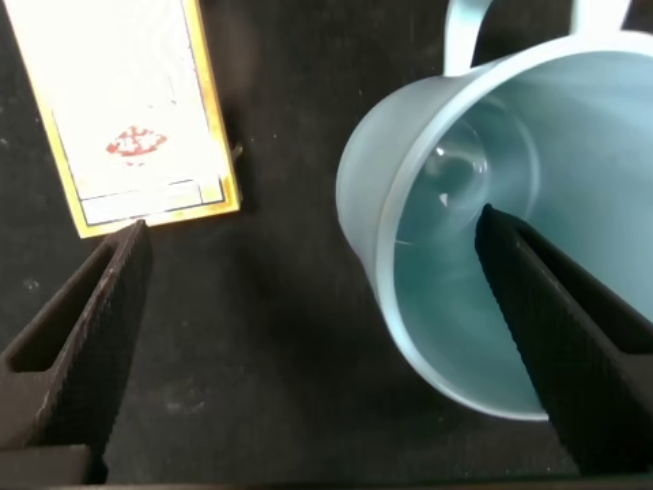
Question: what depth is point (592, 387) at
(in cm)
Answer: About 8.1 cm

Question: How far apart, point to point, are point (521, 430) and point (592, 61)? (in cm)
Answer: About 17.6 cm

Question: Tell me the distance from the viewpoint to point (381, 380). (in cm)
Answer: About 19.9 cm

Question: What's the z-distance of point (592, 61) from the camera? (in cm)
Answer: About 9.9 cm

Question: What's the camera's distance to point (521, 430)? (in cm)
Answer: About 21.6 cm

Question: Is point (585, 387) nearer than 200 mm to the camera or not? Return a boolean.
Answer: True

